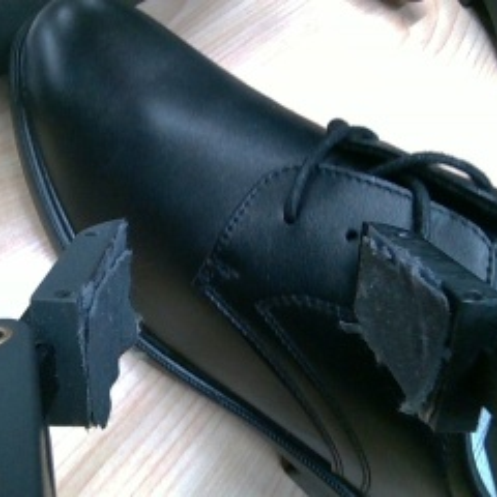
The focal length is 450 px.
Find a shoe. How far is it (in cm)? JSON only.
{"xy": [249, 191], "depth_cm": 13.3}
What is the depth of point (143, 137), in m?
0.152
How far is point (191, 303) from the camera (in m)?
0.141
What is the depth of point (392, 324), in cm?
8.5
